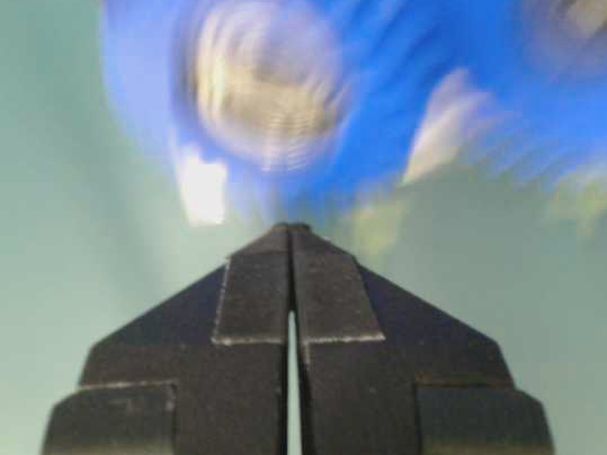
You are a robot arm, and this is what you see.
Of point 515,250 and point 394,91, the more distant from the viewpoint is point 515,250.
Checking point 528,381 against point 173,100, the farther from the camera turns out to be point 528,381.
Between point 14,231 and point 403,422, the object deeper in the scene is point 14,231.
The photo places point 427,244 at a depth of 24.5 cm.
